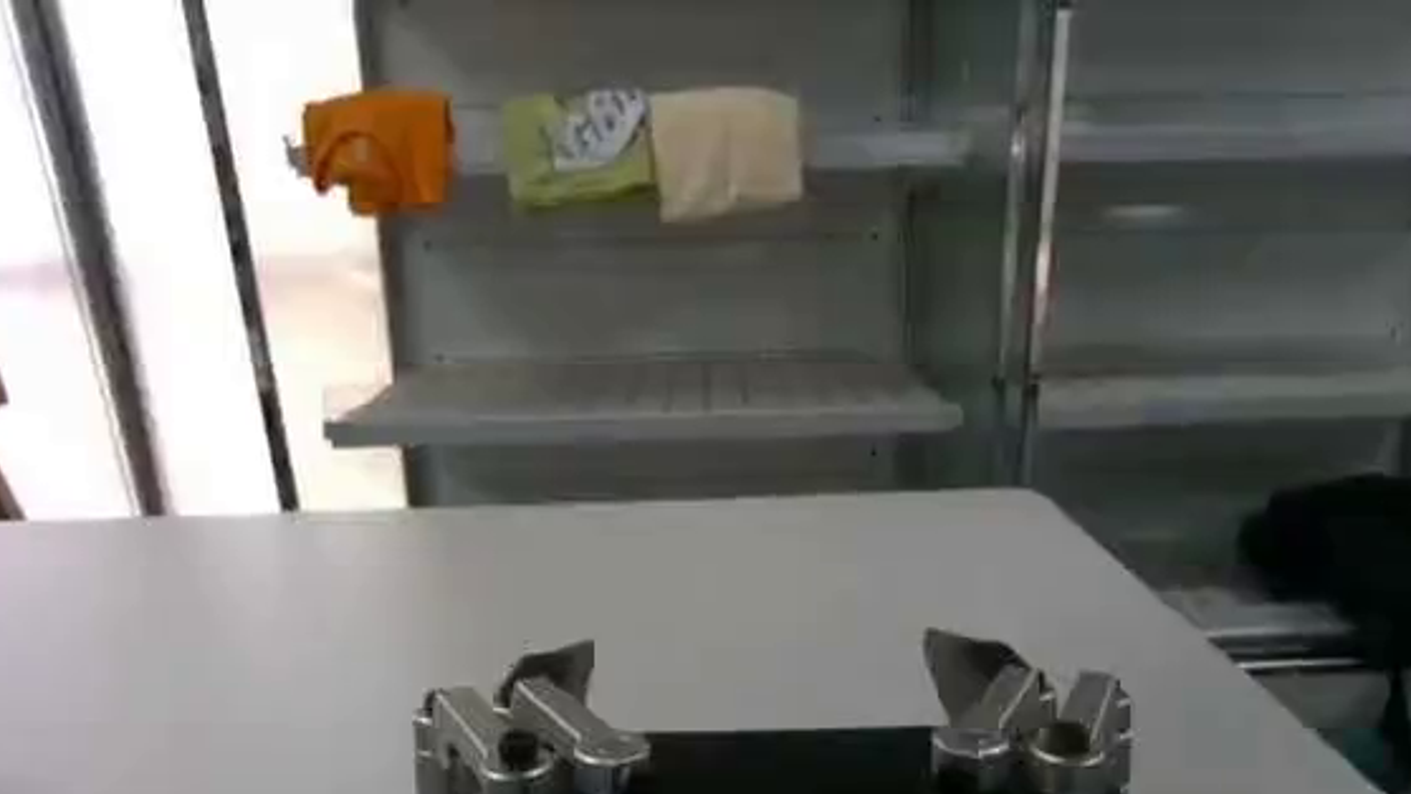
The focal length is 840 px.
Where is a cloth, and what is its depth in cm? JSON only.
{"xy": [726, 137], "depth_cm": 108.1}
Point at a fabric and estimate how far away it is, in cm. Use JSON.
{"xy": [575, 140], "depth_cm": 107.6}
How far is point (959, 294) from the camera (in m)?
1.248
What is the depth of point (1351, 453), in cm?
162.5
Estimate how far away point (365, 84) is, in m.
1.407
